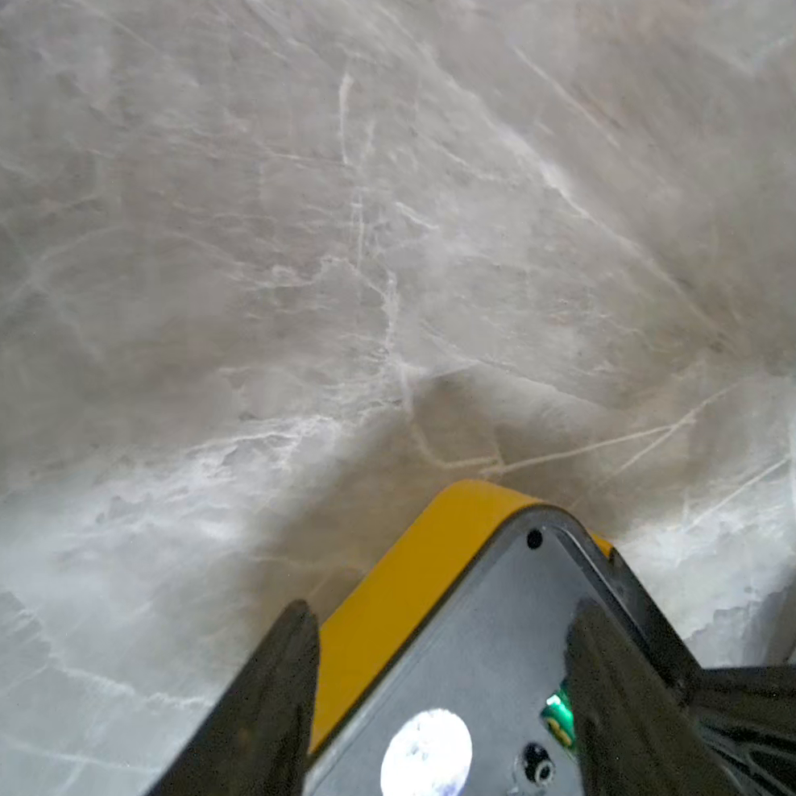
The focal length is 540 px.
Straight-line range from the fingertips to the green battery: 7.3 cm.
